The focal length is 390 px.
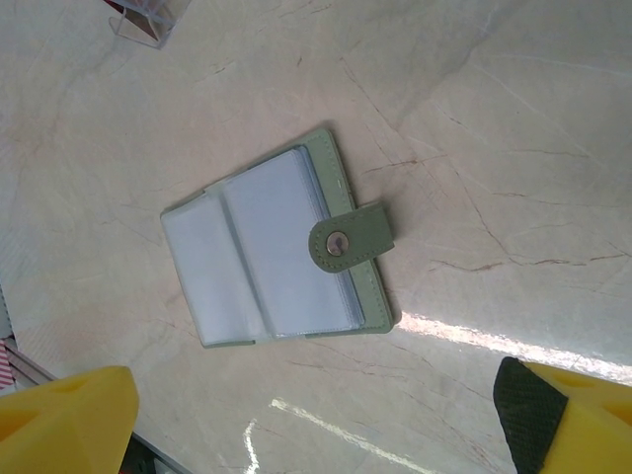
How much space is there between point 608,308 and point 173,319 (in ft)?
0.921

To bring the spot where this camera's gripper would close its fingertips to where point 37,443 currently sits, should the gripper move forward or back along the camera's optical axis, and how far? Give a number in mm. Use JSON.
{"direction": "back", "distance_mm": 32}

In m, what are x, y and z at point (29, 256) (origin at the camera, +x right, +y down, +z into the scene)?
(-0.344, 0.022, 0.469)

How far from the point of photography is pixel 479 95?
0.147 metres

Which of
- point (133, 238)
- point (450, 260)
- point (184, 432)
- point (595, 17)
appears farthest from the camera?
point (184, 432)

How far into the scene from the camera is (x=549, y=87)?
134mm

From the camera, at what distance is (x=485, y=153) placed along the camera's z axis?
0.494ft

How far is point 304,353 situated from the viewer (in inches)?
9.20

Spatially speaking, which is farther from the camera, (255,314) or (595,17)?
(255,314)

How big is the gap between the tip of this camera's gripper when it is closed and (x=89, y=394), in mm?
48

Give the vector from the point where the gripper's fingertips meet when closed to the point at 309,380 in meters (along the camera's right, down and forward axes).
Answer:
(-0.003, 0.052, 0.144)

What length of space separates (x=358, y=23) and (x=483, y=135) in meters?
0.073

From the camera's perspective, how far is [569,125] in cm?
13.3

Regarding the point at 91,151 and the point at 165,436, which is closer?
the point at 91,151

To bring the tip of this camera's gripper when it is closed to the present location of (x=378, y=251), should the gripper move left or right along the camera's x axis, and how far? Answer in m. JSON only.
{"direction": "right", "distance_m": 0.027}

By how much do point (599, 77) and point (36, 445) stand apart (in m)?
0.174

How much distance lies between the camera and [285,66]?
0.637 ft

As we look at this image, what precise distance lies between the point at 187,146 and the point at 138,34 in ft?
0.269

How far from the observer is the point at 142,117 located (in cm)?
27.2

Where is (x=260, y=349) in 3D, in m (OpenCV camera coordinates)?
(-0.034, 0.073, 0.257)

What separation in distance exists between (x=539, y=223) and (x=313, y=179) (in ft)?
0.337

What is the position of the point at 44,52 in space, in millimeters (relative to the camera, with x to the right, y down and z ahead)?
(-229, -160, 331)

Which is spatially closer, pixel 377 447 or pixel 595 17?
pixel 595 17

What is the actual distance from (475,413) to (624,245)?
9.7 cm

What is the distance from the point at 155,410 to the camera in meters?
0.367

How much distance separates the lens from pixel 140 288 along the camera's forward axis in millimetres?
330

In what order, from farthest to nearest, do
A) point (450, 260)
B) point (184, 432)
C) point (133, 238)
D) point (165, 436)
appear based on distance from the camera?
1. point (165, 436)
2. point (184, 432)
3. point (133, 238)
4. point (450, 260)
